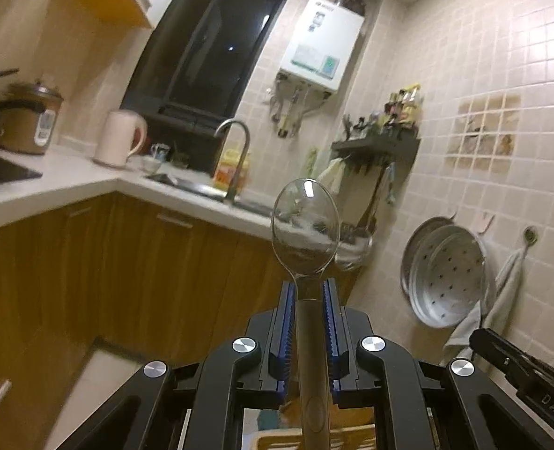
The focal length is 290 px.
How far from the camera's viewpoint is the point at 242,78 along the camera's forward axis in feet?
4.88

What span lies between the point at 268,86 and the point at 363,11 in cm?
80.3

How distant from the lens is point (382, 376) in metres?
0.07

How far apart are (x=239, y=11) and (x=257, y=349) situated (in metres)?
1.89

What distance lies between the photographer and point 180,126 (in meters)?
1.50

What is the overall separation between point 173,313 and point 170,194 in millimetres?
484

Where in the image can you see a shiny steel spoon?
[306,232]

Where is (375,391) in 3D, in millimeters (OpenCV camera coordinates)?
(26, 47, 67)

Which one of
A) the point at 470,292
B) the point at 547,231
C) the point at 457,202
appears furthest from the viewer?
the point at 457,202

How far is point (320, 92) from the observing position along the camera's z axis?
147.6 centimetres

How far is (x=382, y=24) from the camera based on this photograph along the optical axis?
131.4cm

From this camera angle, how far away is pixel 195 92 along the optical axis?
148.9cm

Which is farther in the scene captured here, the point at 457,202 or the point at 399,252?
the point at 399,252

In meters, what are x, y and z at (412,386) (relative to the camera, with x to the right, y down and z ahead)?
(0.034, 0.043, 0.061)

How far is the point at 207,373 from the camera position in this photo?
0.233 feet

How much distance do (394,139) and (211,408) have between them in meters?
1.06

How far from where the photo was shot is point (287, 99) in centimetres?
148.2
